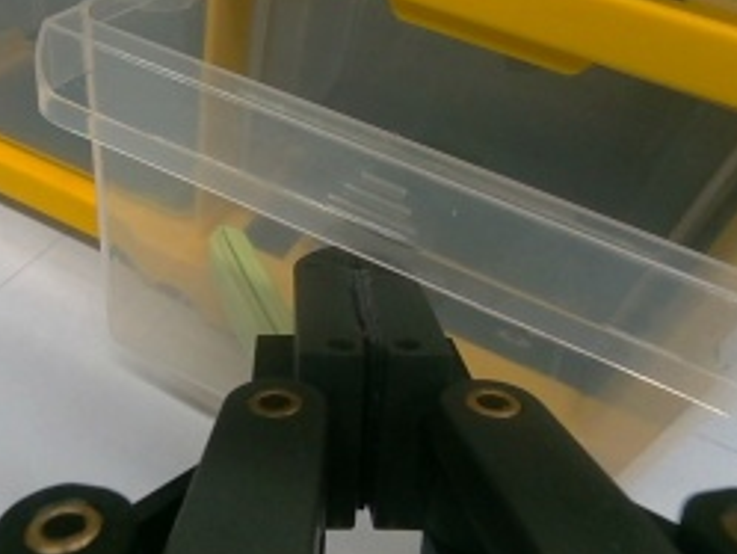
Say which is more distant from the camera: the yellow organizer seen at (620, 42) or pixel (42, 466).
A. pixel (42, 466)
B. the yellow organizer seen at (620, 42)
A
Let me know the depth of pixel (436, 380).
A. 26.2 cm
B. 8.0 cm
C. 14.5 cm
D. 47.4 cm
B
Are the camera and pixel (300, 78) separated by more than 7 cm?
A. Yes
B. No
A
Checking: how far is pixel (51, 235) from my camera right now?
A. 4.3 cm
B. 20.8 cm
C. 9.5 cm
B
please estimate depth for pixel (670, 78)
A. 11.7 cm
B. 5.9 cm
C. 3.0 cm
A
